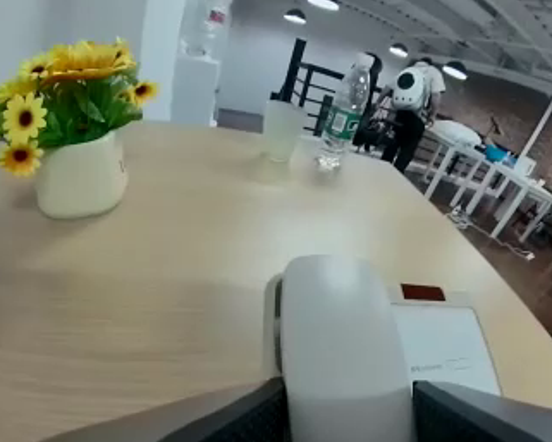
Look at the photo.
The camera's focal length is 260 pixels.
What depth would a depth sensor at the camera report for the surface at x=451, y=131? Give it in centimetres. ~240.8cm
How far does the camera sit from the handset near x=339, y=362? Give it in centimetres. ~8.2cm
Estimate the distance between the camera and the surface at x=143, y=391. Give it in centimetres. ~14.2cm
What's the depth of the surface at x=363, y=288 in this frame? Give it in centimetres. ~9.8cm
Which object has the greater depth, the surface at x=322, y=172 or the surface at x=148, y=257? the surface at x=322, y=172
